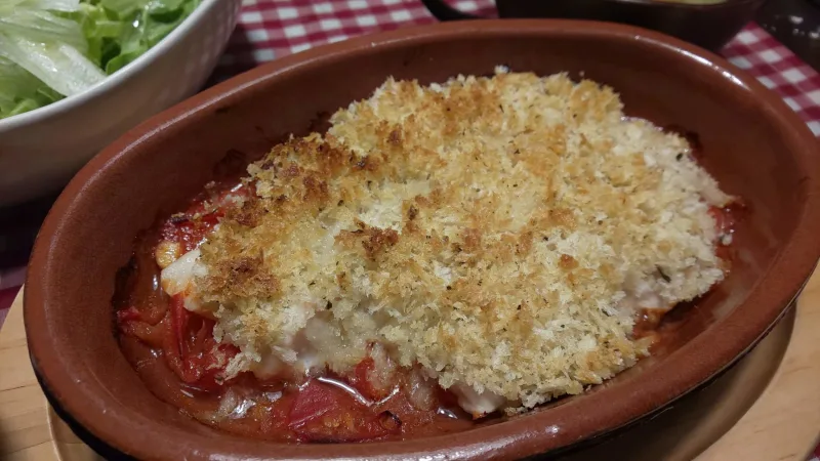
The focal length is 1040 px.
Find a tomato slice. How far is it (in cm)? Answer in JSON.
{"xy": [336, 416], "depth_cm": 25.8}
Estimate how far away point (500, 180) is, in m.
0.278
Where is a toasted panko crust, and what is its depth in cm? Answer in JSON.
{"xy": [466, 234], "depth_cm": 26.4}
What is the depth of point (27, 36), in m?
0.319
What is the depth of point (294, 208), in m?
0.271
